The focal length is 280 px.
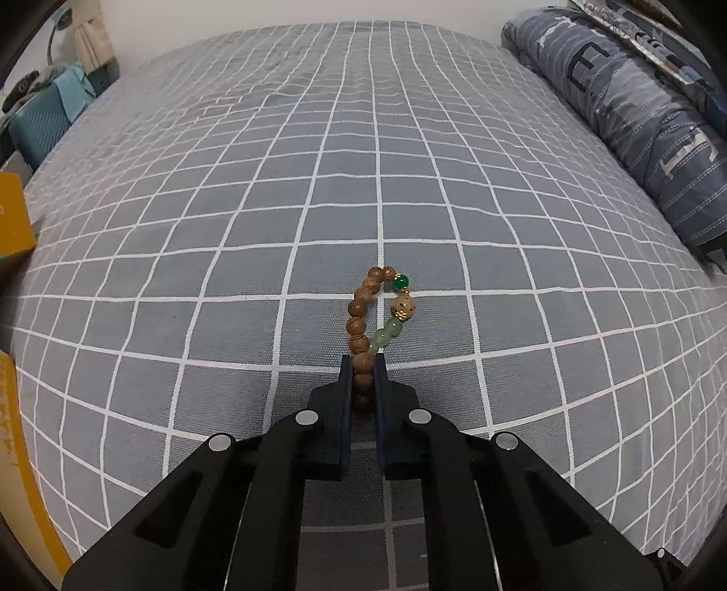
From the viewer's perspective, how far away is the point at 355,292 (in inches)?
5.53

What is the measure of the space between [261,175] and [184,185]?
0.248 feet

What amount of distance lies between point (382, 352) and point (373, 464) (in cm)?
5.1

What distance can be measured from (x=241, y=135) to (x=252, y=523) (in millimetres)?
317

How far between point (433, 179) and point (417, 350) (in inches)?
5.75

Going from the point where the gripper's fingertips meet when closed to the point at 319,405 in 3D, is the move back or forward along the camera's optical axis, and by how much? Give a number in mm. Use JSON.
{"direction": "back", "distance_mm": 46}

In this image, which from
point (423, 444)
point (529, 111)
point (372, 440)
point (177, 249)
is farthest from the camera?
point (529, 111)

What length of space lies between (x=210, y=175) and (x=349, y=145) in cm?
12.9

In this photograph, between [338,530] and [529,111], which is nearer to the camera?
[338,530]

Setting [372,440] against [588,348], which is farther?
[588,348]

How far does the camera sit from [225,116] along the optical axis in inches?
10.87

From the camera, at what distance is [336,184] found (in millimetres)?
194

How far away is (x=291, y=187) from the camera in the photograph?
0.19 m

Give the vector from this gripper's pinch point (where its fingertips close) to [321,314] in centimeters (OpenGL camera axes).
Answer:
(-2.0, 2.7, -0.5)

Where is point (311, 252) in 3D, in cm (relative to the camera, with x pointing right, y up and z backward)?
(-2.9, 2.6, -15.6)

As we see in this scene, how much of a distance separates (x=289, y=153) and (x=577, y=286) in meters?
0.26

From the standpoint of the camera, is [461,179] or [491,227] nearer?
[491,227]

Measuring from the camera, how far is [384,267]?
147 mm

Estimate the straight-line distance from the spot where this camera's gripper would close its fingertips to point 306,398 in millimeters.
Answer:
30

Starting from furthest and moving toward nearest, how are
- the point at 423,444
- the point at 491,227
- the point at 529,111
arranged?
the point at 529,111 > the point at 491,227 > the point at 423,444

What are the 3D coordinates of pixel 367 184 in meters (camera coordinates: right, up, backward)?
(0.004, 0.084, -0.195)

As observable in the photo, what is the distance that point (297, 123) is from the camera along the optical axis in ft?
0.84

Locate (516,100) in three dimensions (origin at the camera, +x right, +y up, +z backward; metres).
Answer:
(0.304, 0.389, -0.383)

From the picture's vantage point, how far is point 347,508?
89 mm

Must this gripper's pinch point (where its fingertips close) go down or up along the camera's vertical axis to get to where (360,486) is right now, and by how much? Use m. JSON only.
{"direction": "down", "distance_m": 0.041}

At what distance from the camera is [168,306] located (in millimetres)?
134

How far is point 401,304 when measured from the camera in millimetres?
137
